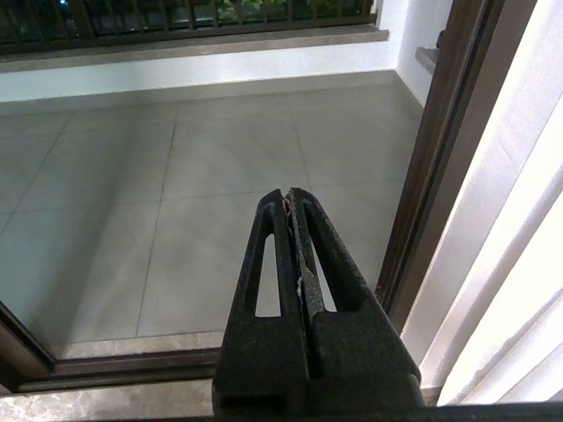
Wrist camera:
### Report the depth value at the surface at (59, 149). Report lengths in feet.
5.9 ft or so.

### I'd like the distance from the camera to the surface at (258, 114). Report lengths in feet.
Looks like 6.6 ft.

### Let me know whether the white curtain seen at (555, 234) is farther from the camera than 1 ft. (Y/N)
Y

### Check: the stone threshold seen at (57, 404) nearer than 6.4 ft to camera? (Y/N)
Y

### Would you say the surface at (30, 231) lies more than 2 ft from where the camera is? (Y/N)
Y

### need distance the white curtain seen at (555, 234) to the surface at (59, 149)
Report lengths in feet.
Looks like 6.5 ft.

